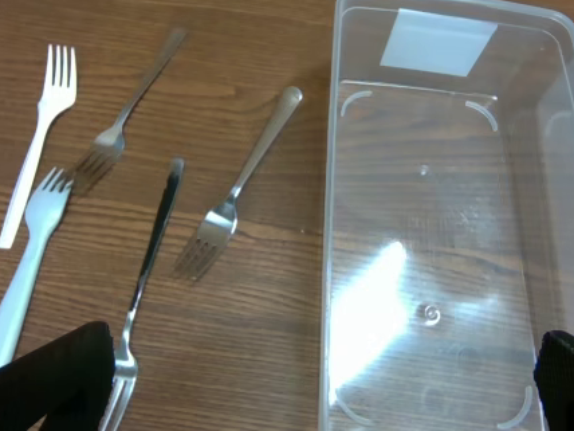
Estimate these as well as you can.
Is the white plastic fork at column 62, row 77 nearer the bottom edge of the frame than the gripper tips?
no
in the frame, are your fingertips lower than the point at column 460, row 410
no
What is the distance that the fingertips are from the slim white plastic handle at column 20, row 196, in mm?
328 mm
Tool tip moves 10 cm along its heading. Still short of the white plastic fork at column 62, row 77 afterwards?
yes
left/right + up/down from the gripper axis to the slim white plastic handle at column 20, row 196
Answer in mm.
left 232 mm and down 76 mm
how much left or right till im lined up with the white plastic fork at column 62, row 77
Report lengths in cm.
left 22.8 cm
